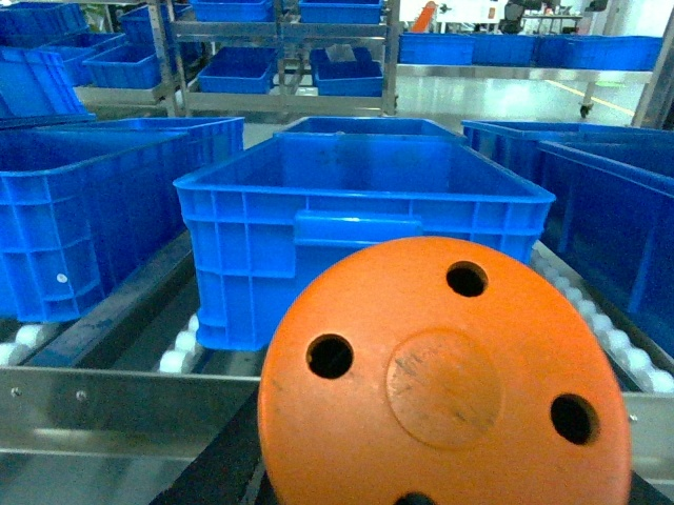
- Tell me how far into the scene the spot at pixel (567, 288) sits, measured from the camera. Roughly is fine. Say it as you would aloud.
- fifty-seven centimetres
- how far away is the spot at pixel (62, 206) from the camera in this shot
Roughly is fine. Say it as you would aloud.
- forty-one centimetres
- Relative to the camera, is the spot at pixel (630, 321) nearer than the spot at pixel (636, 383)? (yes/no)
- no
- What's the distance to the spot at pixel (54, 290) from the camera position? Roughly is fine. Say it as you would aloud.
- forty-three centimetres
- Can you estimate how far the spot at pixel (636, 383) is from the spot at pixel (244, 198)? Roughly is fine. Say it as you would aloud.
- forty centimetres
